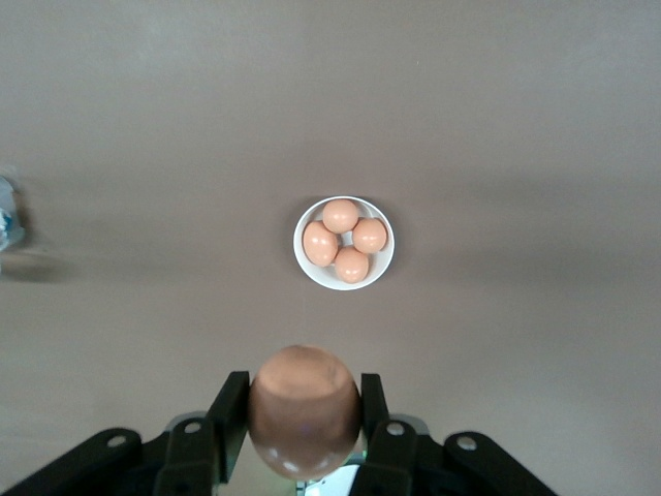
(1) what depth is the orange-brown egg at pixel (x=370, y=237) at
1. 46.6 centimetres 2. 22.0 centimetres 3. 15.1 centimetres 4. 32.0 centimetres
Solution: 1. 46.6 centimetres
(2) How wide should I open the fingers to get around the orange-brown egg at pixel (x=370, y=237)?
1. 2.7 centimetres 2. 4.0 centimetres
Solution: 2. 4.0 centimetres
